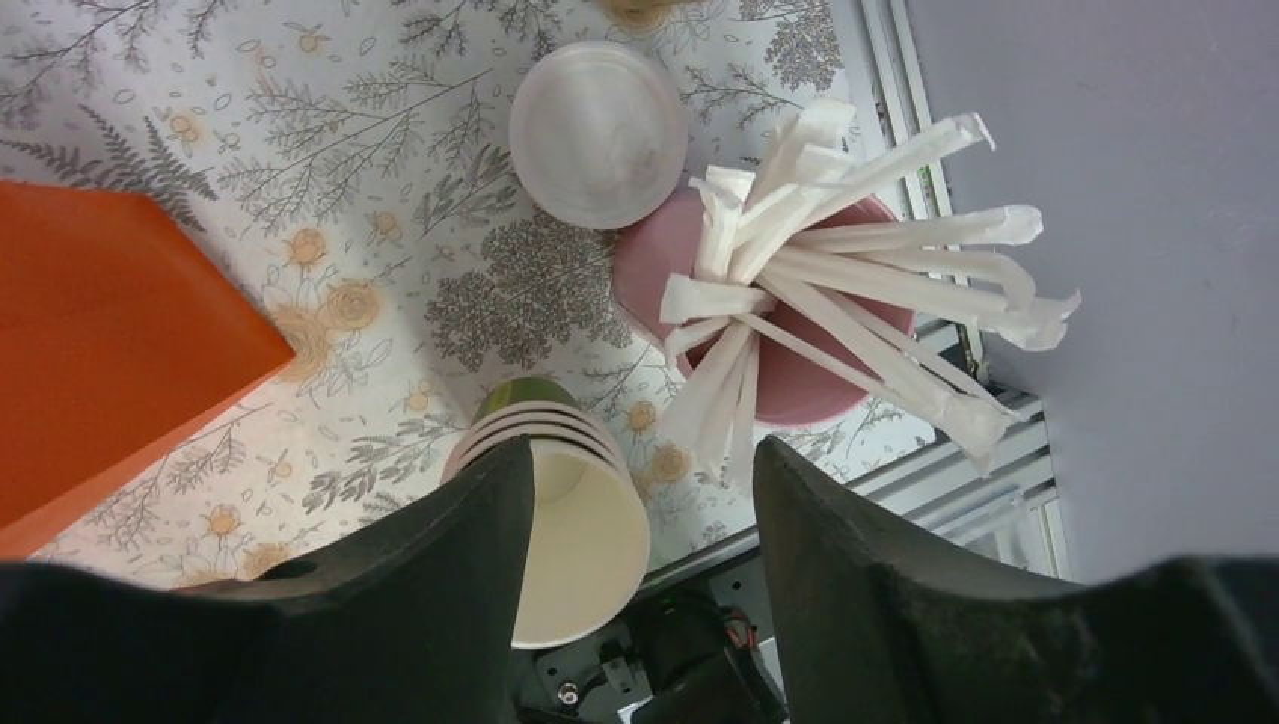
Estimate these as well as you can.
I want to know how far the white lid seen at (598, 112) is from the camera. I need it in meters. 0.341 m
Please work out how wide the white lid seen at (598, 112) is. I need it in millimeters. 91 mm
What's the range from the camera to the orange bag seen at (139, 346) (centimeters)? 25.2 cm
